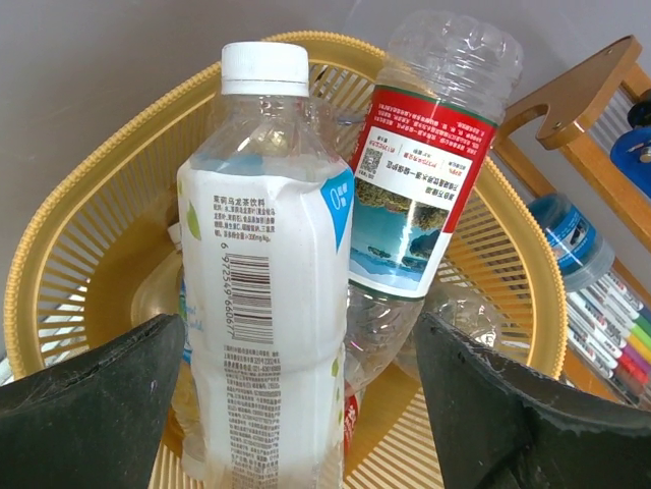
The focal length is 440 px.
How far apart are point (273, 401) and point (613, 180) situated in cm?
27.2

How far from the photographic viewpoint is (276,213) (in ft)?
0.425

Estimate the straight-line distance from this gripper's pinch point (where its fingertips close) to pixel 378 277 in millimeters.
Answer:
65

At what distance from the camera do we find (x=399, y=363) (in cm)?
26.4

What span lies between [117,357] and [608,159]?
1.043 ft

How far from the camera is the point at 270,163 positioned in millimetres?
134

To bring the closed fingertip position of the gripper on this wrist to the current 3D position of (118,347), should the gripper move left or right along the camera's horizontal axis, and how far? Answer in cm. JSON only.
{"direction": "left", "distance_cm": 4.2}

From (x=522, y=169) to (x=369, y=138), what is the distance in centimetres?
30.4

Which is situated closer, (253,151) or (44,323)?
(253,151)

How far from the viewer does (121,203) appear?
22.3 cm

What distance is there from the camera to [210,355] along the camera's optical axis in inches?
5.90

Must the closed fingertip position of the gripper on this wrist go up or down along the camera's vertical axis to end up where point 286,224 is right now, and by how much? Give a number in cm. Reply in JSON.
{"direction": "up", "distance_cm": 3.1}

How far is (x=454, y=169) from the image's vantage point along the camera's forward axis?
195 millimetres

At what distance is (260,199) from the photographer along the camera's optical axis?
12.9 cm

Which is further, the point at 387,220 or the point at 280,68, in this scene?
the point at 387,220

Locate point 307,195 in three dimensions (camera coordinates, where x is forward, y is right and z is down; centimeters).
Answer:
(13.3, -0.5, -1.5)

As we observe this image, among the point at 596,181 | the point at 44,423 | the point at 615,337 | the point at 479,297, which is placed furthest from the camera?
the point at 615,337

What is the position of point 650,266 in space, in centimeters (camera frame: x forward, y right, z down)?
(44.9, 33.4, 2.2)

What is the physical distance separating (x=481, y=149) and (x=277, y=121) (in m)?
0.102

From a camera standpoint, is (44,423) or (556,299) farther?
(556,299)

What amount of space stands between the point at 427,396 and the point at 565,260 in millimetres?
313

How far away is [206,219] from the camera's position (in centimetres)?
13.3

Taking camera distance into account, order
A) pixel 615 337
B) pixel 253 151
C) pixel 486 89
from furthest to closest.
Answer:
pixel 615 337, pixel 486 89, pixel 253 151

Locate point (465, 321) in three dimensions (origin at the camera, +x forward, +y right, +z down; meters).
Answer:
(0.252, 0.080, 0.044)

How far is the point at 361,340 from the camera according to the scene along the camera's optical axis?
215 mm

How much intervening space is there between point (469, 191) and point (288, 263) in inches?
4.40

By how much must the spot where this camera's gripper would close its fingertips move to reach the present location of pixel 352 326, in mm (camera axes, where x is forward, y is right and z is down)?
(63, 22, 14)
